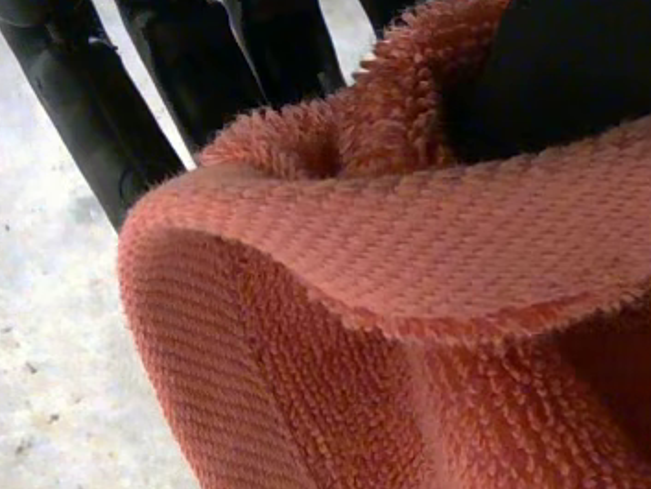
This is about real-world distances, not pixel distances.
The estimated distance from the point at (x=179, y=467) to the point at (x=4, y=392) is 19.6 cm.
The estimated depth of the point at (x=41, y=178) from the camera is 92.2 cm.
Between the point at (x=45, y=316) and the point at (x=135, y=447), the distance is 18.6 cm.
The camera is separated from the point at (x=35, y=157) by 94.2 cm.
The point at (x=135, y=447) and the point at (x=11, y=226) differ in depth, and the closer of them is the point at (x=135, y=447).
